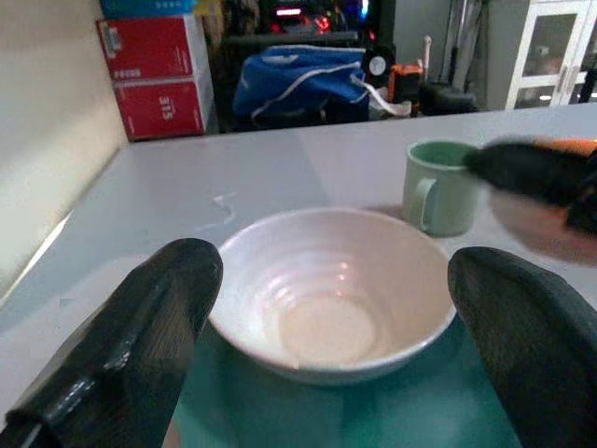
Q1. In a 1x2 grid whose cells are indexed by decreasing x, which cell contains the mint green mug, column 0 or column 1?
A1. column 0

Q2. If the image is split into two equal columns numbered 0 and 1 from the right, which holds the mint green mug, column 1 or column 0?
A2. column 0

